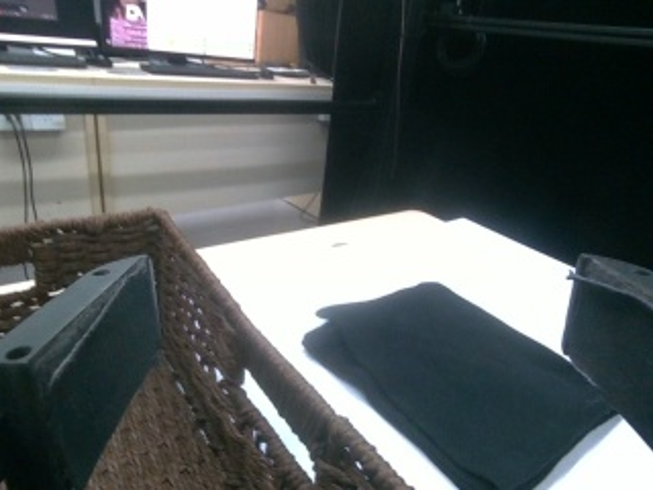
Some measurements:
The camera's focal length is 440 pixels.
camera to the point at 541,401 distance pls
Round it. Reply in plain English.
The point at 541,401 is at a depth of 15in.

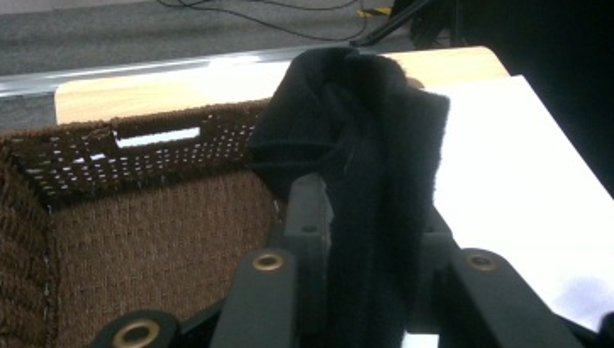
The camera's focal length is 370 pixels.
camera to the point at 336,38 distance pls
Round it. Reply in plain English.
The point at 336,38 is at a depth of 67in.

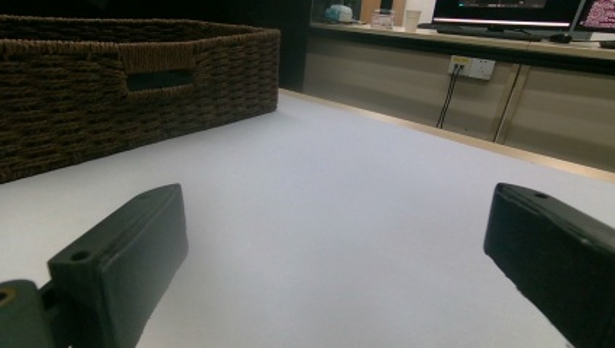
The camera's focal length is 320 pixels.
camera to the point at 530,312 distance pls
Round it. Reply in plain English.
The point at 530,312 is at a depth of 7in.

